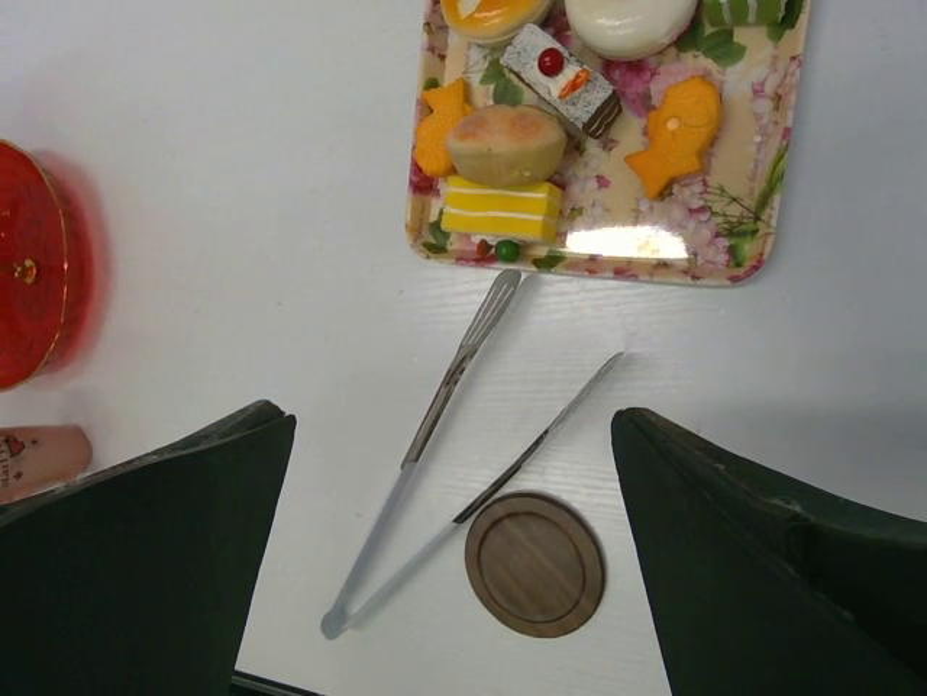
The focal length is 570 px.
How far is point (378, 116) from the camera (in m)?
0.39
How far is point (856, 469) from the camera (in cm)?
28.2
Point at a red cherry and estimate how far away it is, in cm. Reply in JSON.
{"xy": [552, 58], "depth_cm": 28.9}
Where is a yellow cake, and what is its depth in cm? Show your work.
Pixel: (519, 210)
Edge pixels: (445, 201), (557, 214)
Apparent span = √((557 − 445)² + (214 − 201)²) = 113 px
Actual span ≈ 6.7 cm
Distance from the camera = focal length × actual span / apparent span = 570 × 6.7 / 113 = 33.8 cm
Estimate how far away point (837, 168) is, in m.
0.28
